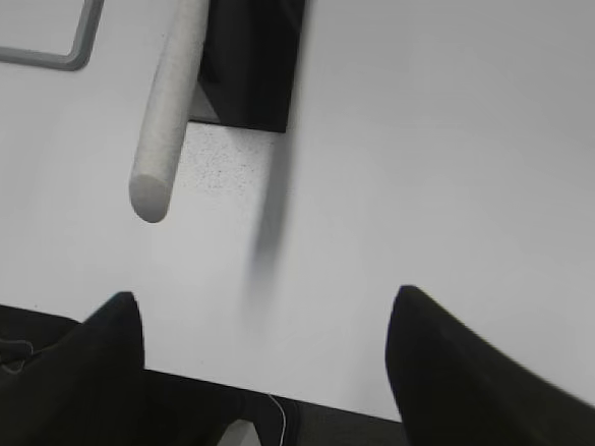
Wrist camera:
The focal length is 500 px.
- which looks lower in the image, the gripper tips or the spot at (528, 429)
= the spot at (528, 429)
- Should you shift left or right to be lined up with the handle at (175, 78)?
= left
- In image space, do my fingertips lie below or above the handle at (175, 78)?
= below
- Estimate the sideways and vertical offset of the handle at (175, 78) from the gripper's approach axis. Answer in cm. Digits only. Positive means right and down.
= -3.9, -4.0
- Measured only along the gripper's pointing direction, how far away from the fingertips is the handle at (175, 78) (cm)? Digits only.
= 13.5
